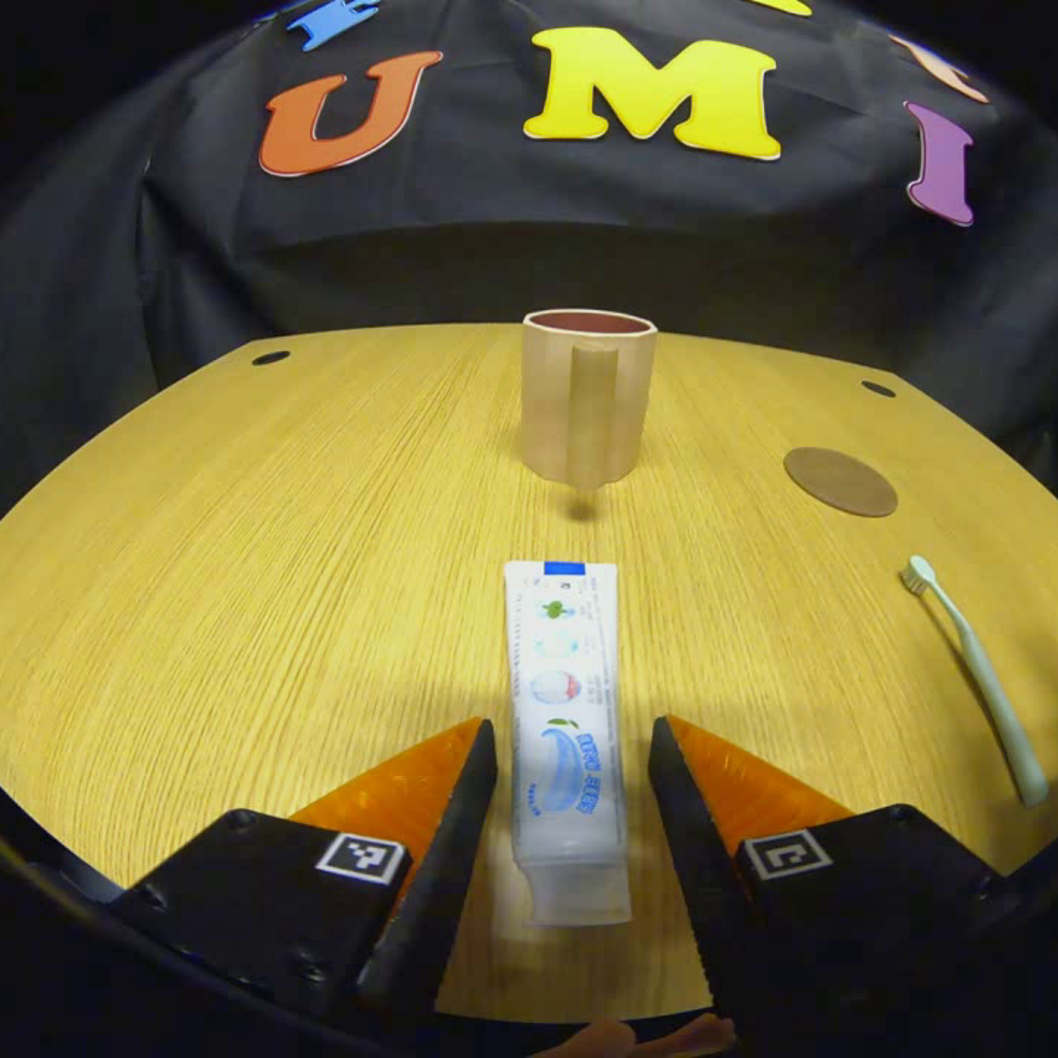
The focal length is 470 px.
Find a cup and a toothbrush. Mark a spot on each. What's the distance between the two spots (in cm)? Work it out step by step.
Cup: pixel (589, 347), depth: about 18.2 cm
Toothbrush: pixel (916, 575), depth: about 20.1 cm
Offset across the image: about 20.8 cm
Depth offset = 20.1 - 18.2 = 1.9 cm
Total distance = sqrt(offset across the image^2 + depth offset^2) = sqrt(20.8^2 + 1.9^2) = 20.9 cm
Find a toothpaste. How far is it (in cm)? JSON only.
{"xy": [563, 592], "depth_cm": 18.9}
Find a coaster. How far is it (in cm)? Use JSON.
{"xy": [838, 479], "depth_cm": 28.9}
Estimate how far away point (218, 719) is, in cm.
13.0
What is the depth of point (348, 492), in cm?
24.4
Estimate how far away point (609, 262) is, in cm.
51.3
